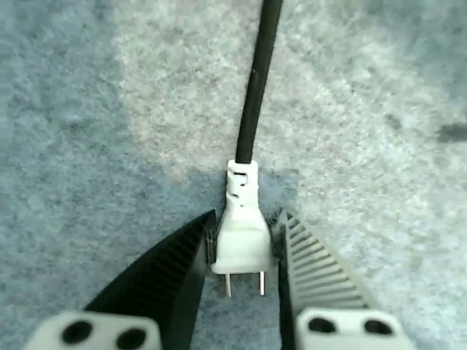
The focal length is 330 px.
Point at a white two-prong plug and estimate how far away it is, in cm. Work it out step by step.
Location: (244, 237)
Edge pixels: (219, 225), (269, 233)
Span in pixels = sqrt((269 - 219)**2 + (233 - 225)**2) = 51 px
Real span ~ 1.7 cm
Distance = focal length * real span / span in pixels = 330 * 1.7 / 51 = 11.0 cm
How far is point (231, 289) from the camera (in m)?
0.130
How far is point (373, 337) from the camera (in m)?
0.070
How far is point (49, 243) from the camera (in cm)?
12.2
